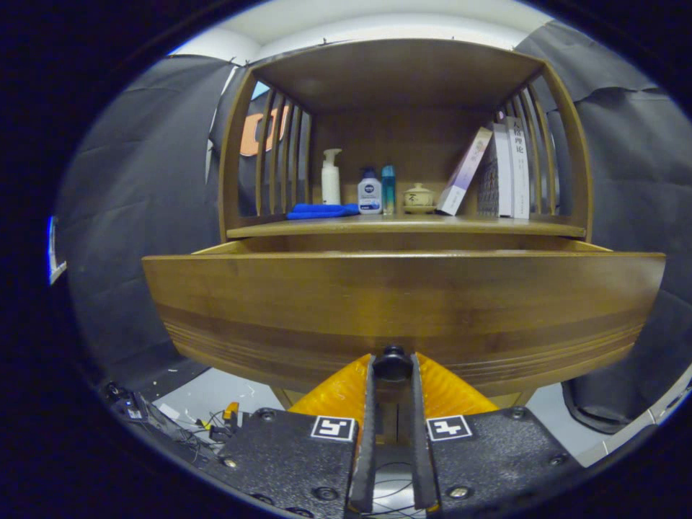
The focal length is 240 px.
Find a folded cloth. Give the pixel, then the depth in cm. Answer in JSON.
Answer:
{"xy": [321, 210], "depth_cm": 51.1}

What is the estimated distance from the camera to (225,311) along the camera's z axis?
0.170 metres

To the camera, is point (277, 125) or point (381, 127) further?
point (381, 127)

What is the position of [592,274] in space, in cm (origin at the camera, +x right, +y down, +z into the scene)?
(17.3, 1.0, 9.9)

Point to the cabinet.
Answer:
[401, 86]

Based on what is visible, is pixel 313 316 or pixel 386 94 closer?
pixel 313 316

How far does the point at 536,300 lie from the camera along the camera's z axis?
0.115m

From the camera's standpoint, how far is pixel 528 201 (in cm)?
35.7

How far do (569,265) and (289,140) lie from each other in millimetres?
585

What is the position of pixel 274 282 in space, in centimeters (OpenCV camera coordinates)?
(-4.8, 1.7, 15.0)

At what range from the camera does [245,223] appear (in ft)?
1.271

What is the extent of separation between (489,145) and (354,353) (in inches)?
20.87

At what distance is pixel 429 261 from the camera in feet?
0.413

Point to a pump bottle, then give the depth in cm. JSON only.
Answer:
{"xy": [331, 177], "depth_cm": 55.5}

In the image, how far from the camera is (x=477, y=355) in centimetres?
13.2

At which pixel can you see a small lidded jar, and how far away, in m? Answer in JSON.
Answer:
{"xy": [419, 195], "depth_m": 0.511}

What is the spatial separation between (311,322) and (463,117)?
695 millimetres

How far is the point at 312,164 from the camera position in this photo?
0.638 metres

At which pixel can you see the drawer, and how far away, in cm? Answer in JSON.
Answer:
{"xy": [401, 303], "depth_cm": 13.5}

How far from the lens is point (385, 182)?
22.23 inches

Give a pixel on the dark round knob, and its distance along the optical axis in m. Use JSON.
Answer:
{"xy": [393, 362], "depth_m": 0.120}

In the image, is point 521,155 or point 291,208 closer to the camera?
point 521,155

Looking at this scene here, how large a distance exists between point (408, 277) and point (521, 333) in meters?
0.096
